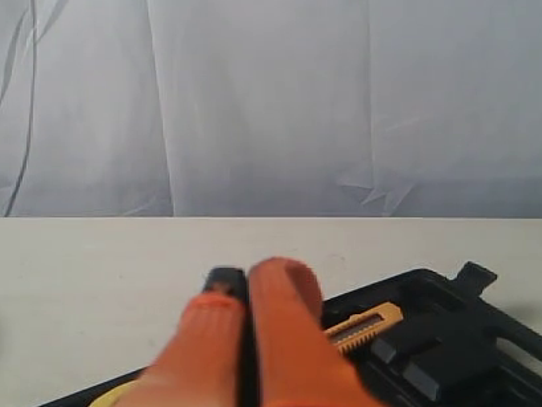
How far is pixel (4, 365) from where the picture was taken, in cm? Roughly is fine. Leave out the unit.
50
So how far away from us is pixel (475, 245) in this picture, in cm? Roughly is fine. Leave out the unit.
63
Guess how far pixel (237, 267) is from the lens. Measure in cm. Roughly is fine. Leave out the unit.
61
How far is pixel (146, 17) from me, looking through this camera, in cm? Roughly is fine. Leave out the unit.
67
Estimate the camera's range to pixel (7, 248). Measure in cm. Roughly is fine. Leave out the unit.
68
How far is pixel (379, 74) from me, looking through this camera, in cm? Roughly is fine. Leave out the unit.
69
